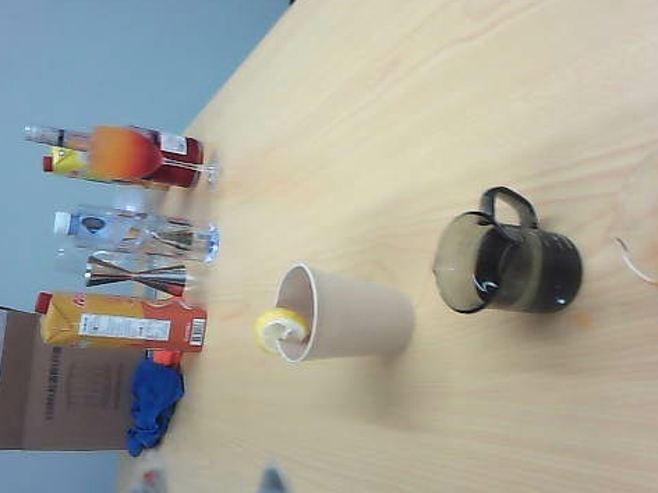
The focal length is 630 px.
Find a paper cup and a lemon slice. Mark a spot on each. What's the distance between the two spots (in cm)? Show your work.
Paper cup: pixel (356, 316), depth: about 47.3 cm
Lemon slice: pixel (279, 326), depth: about 50.5 cm
Gap in the image plane: about 5.8 cm
Depth gap = 50.5 - 47.3 = 3.2 cm
Straight-line distance = sqrt(gap in the image plane^2 + depth gap^2) = sqrt(5.8^2 + 3.2^2) = 6.6 cm
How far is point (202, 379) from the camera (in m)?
0.955
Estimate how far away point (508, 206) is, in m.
0.427
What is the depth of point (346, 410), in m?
0.576
